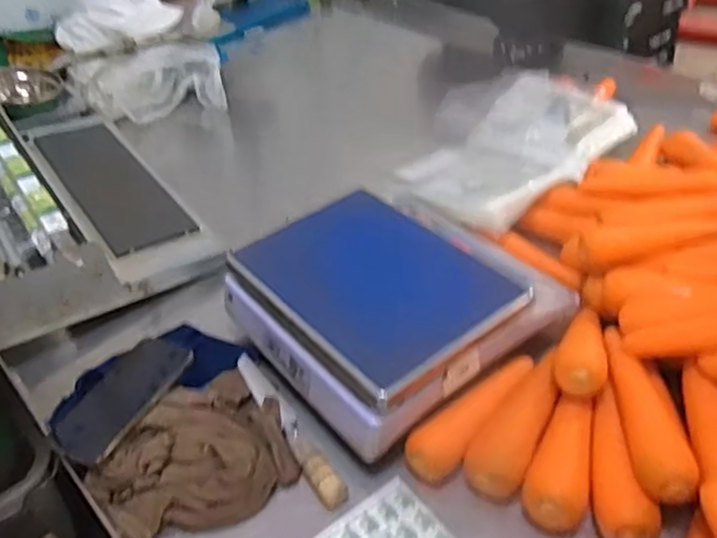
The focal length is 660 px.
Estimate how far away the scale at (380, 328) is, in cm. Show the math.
Edge pixels: (298, 394), (497, 246)
Actual size across the line of sight ≈ 28.3 cm
Size in the image = √((497 − 298)² + (394 − 246)²) = 248 px
Distance = focal length × actual size / size in the image = 660 × 28.3 / 248 = 75.3 cm
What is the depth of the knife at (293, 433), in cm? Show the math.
Edge pixels: (241, 356), (341, 506)
Actual size across the line of sight ≈ 18.8 cm
Size in the image = √((341 − 241)² + (506 − 356)²) = 180 px
Distance = focal length × actual size / size in the image = 660 × 18.8 / 180 = 68.9 cm
